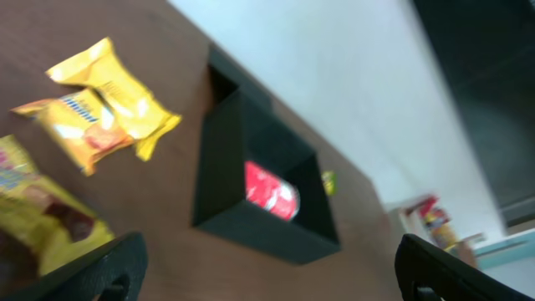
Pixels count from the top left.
Prompt: how far should the hand go to the side and up or down to be in front of the yellow Apollo snack packet at (x=94, y=69)
Answer in millimetres. Answer in JSON. Use signs: + is right and down.
Response: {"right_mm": -170, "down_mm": -28}

Prompt: Give me the range from the camera to the yellow Apollo snack packet at (x=94, y=69). Answer in millimetres. Answer in JSON.
Response: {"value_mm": 262}

